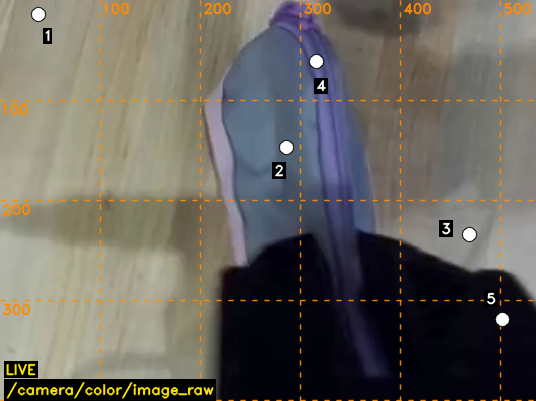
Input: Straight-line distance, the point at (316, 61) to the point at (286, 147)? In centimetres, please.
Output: About 3.6 centimetres.
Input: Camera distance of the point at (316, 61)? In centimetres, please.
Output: 19.0 centimetres, roughly.
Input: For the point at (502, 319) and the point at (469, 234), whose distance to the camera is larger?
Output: I think the point at (469, 234).
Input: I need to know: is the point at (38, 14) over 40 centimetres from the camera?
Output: No.
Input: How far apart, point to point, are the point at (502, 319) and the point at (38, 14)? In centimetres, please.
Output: Looks like 28.6 centimetres.
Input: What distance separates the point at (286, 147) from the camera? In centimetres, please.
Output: 19.7 centimetres.
